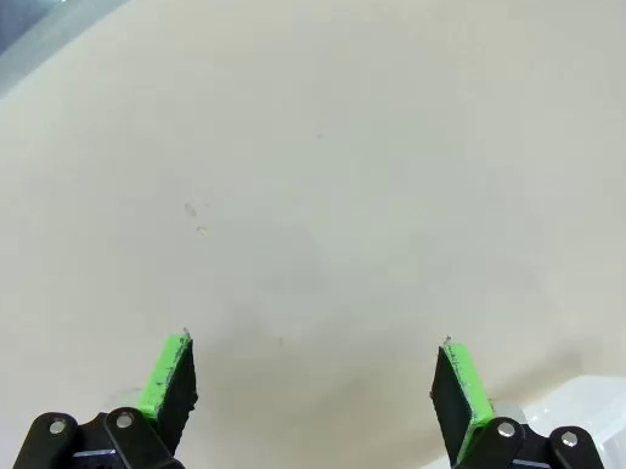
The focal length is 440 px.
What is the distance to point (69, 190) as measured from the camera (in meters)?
0.259

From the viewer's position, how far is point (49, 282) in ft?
0.831

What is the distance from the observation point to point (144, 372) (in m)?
0.241

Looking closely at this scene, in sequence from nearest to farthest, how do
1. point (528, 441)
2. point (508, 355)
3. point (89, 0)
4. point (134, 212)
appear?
point (528, 441) → point (508, 355) → point (134, 212) → point (89, 0)

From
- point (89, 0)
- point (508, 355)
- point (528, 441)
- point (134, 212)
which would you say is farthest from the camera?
point (89, 0)

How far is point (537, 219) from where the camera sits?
9.08 inches

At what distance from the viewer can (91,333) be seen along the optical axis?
0.809ft

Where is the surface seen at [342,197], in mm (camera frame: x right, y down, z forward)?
(16, -20, 242)

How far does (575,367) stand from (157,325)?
248 millimetres

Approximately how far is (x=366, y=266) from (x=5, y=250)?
0.813 feet

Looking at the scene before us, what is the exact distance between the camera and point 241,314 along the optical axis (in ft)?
0.787

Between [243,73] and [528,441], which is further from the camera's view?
[243,73]

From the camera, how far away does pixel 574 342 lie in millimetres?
221

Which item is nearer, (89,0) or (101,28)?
(101,28)

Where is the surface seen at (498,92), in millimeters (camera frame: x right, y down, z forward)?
(112, -85, 241)

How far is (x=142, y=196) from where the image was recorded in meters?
0.253

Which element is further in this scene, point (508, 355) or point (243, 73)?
point (243, 73)

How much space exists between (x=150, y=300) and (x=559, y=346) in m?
0.241

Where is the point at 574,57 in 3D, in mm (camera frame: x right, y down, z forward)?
(173, -116, 239)

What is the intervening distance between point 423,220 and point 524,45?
13.6cm

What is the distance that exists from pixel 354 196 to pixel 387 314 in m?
0.067

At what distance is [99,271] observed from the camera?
0.822ft

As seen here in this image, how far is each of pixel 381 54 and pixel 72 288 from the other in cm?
24.2
